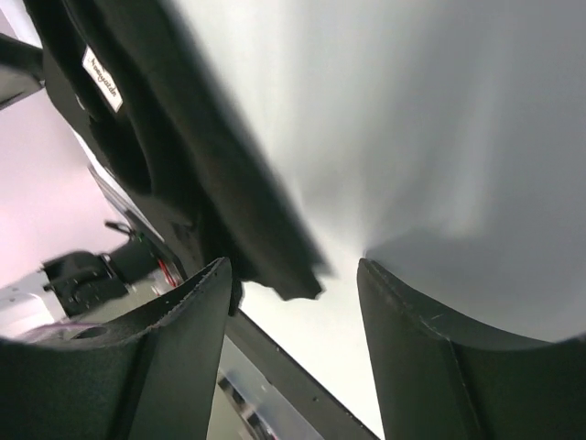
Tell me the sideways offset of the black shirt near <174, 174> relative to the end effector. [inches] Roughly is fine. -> 3 in to the left
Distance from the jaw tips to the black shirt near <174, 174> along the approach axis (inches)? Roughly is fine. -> 3 in
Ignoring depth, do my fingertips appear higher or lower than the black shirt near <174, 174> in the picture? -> lower
